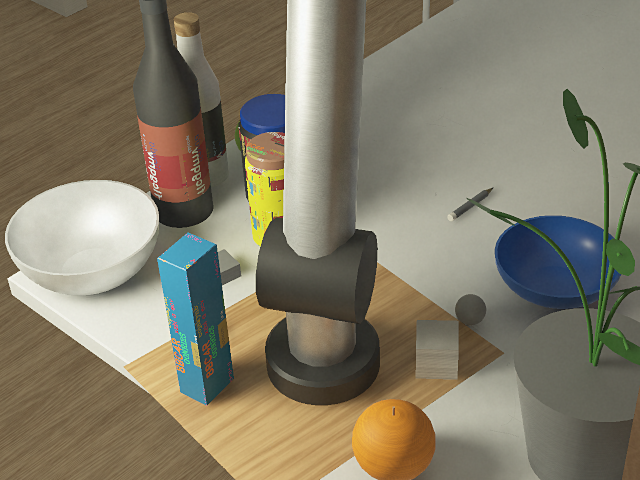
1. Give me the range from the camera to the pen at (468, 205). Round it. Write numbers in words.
one hundred forty-four centimetres
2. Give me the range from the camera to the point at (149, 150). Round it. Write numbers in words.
one hundred thirty-eight centimetres
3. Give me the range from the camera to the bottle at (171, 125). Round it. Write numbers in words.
one hundred thirty-four centimetres
